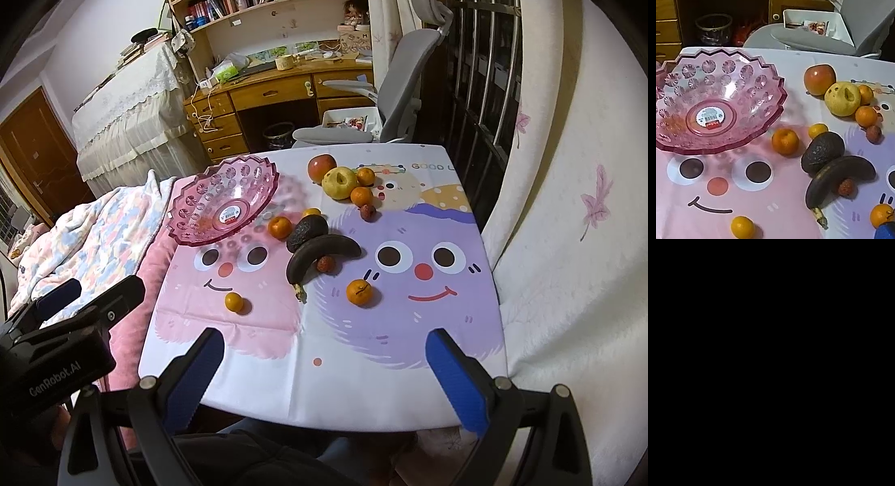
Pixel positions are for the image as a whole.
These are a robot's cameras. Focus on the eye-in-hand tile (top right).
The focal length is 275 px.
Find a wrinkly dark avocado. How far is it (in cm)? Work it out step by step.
Location: (821, 151)
Endpoints: (801, 166), (841, 137)
Size in the image = sqrt((841 - 801)**2 + (166 - 137)**2) = 49 px
Physical size ~ 8.1 cm
Depth = focal length * physical size / size in the image = 275 * 8.1 / 49 = 45.5 cm
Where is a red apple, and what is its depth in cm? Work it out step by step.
Location: (819, 79)
Endpoints: (815, 65), (824, 93)
Size in the image = sqrt((824 - 815)**2 + (93 - 65)**2) = 29 px
Physical size ~ 6.0 cm
Depth = focal length * physical size / size in the image = 275 * 6.0 / 29 = 56.9 cm
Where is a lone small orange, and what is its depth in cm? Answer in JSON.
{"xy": [743, 228], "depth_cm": 36.6}
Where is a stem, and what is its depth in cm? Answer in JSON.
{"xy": [890, 211], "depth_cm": 36.6}
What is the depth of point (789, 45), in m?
0.684
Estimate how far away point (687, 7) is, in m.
1.420
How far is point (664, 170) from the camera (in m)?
0.453
